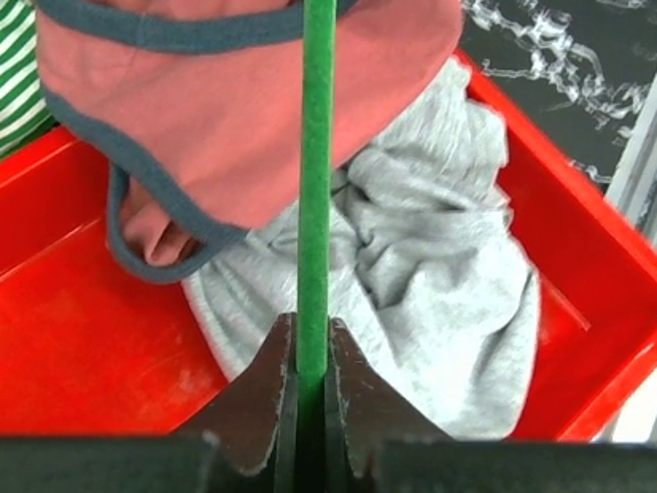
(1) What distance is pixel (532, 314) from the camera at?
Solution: 342 mm
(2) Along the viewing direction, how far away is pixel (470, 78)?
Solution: 361 mm
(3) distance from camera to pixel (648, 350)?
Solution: 324 mm
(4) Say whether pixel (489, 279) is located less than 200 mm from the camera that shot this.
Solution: no
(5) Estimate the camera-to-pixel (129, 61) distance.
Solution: 295 mm
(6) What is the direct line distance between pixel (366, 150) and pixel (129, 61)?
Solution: 129 mm
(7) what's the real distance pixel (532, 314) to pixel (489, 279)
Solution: 36 mm
